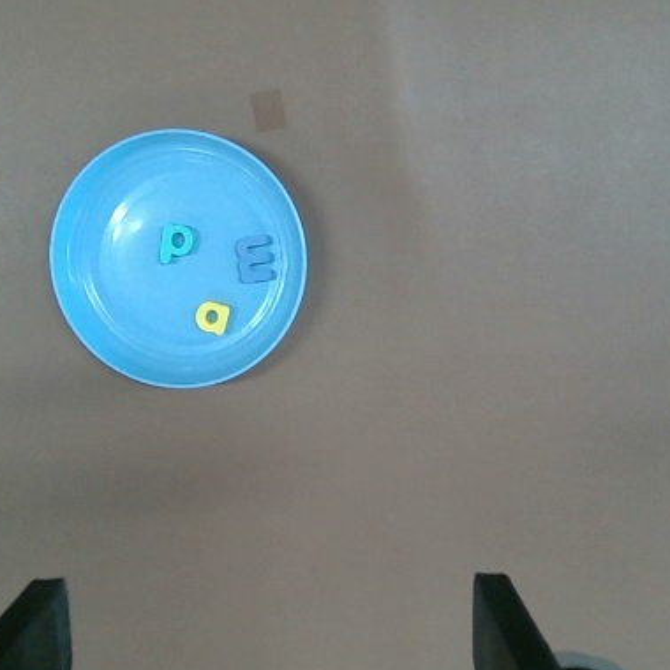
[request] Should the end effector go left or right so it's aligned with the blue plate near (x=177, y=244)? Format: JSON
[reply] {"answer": "left"}
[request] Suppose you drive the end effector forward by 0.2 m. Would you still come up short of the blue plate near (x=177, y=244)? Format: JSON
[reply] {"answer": true}
